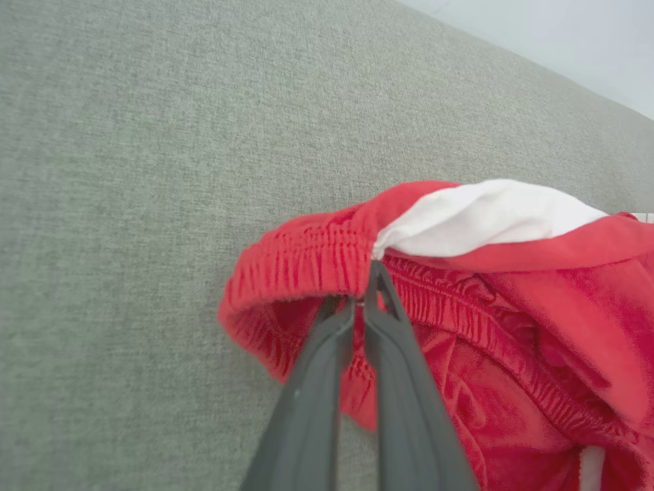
More than 70 mm between the camera and the spot at (90, 432)? Answer yes or no.
Answer:
yes
Compare the spot at (558, 18) with the spot at (199, 450): which one is closer to the camera?
Answer:
Pretty sure it's the spot at (199, 450).
The spot at (497, 454) — depth (millimetres)?
Answer:
Around 120 mm.
